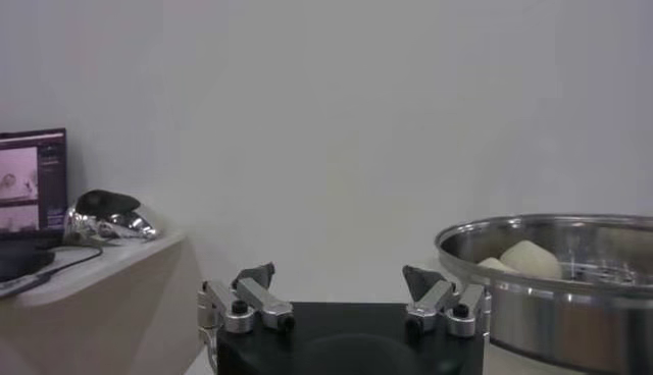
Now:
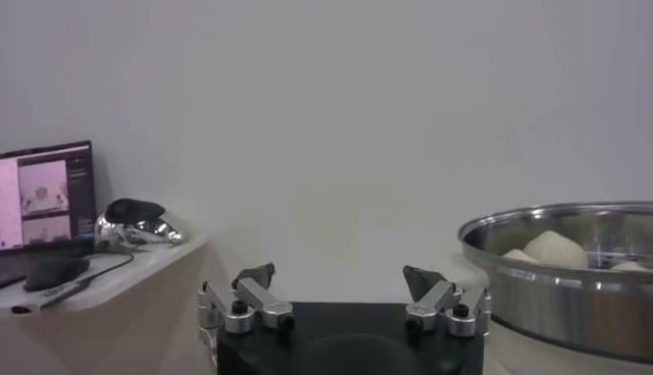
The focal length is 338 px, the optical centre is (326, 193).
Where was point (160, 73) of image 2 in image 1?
[142, 63]
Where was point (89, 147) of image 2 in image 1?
[63, 135]
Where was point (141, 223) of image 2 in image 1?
[114, 216]
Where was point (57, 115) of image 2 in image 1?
[30, 100]
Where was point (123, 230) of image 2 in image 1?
[95, 223]
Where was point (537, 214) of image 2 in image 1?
[514, 223]
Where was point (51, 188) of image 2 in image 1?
[20, 175]
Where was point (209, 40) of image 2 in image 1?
[195, 31]
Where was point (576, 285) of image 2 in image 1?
[549, 296]
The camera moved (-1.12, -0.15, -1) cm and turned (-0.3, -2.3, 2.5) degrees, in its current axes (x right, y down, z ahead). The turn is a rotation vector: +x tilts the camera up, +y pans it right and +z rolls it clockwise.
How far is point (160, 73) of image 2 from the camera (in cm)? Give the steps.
In image 1: (142, 63)
Lens distortion: small
With the camera's turn undone = (142, 63) rotated by (0.3, 2.3, -2.5) degrees = (154, 71)
Parallax in x = 154 − 160 = -6 px, too small to triangulate
Estimated depth ≈ 80.5 cm
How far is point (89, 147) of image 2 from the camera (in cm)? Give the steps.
In image 1: (63, 135)
Lens distortion: small
With the camera's turn undone = (63, 135) rotated by (0.3, 2.3, -2.5) degrees = (82, 146)
Parallax in x = 82 − 89 = -7 px, too small to triangulate
Estimated depth ≈ 82.4 cm
